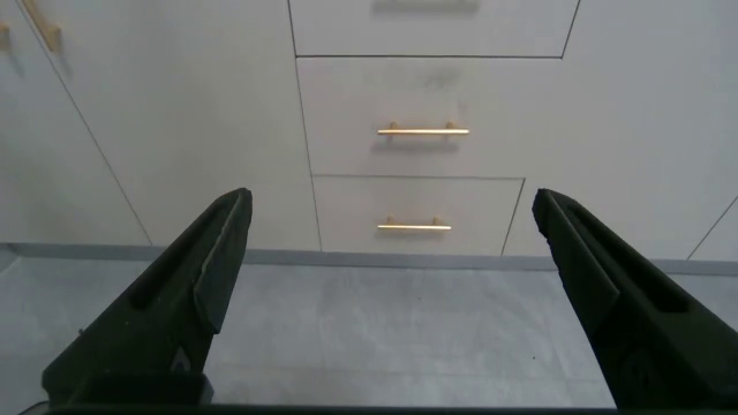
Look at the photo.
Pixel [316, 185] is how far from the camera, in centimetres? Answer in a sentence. From the lens, pixel [316, 185] is about 77.6 cm away.
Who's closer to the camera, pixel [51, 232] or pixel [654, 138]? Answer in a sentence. Looking at pixel [51, 232] and pixel [654, 138], what sits nearer the lens is pixel [654, 138].
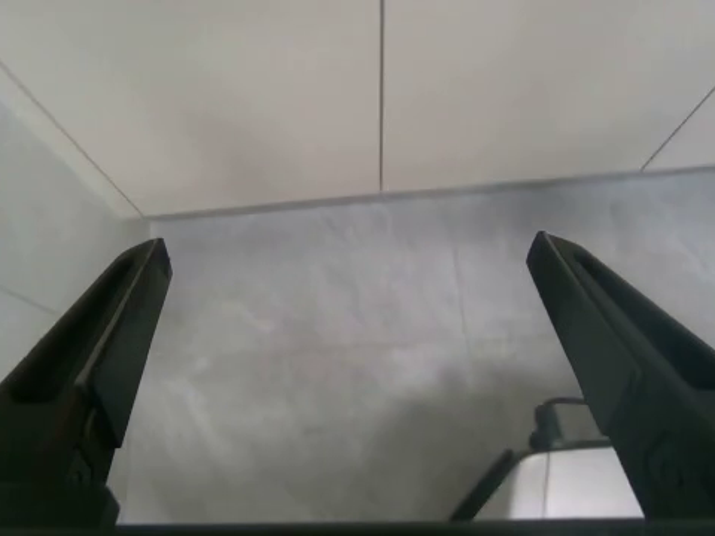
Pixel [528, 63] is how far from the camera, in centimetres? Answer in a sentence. From the lens, pixel [528, 63] is about 56.3 cm away.
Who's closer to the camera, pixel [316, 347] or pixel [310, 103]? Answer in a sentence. Looking at pixel [316, 347] and pixel [310, 103], what sits nearer the lens is pixel [310, 103].
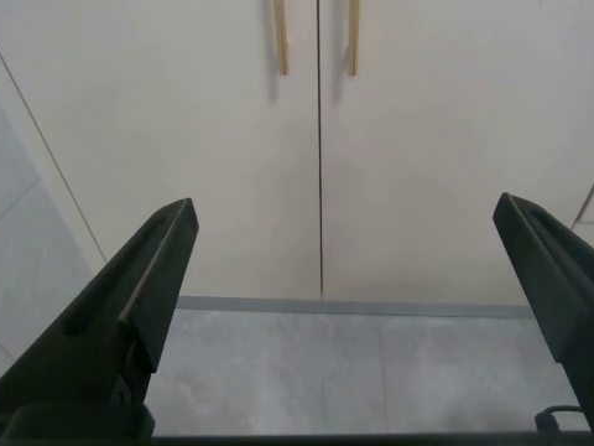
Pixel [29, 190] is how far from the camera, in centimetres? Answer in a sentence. From the lens, pixel [29, 190] is about 62.1 cm away.
